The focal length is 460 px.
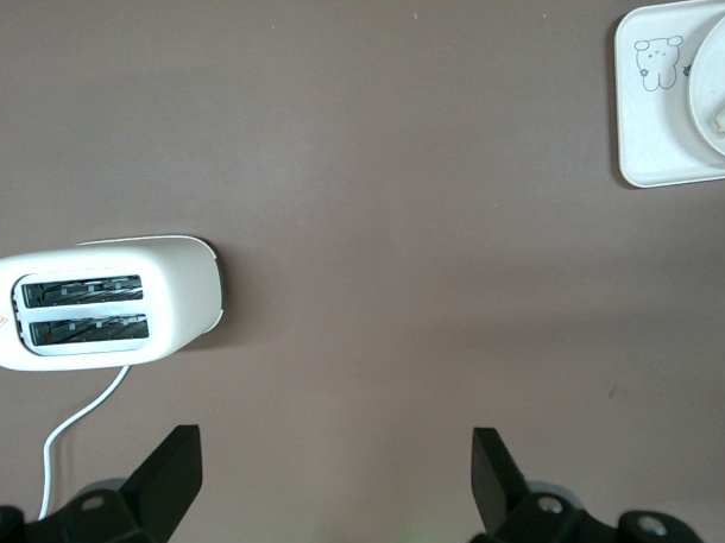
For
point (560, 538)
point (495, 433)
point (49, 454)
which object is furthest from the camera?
point (49, 454)

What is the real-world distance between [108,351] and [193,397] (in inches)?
7.35

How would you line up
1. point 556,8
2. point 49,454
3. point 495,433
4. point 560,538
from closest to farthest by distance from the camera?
1. point 560,538
2. point 495,433
3. point 556,8
4. point 49,454

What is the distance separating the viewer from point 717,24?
0.566 meters

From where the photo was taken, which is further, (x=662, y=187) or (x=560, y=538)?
(x=662, y=187)

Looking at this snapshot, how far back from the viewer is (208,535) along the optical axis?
677mm

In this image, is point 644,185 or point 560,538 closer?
point 560,538

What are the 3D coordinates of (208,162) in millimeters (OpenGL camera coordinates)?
(-204, 145, -614)

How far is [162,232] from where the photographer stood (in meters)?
0.627

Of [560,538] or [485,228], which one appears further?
[485,228]

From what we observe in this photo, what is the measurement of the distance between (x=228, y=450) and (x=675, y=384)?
64.2 centimetres

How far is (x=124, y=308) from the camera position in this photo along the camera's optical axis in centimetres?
49.5

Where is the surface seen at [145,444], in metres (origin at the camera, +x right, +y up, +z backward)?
(-0.316, -0.253, -0.663)

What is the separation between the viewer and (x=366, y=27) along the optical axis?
590mm

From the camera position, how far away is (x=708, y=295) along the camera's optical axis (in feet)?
2.033

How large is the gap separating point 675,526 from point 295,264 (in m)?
0.561

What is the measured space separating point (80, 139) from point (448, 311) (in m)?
0.546

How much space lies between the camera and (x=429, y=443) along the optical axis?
0.653 metres

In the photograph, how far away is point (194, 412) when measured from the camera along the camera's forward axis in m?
0.656

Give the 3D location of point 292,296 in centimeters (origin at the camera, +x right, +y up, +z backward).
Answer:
(-9.5, -3.4, -63.3)

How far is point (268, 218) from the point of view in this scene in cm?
62.1

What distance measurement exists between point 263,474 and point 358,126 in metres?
0.509

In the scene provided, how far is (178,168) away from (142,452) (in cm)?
41.2
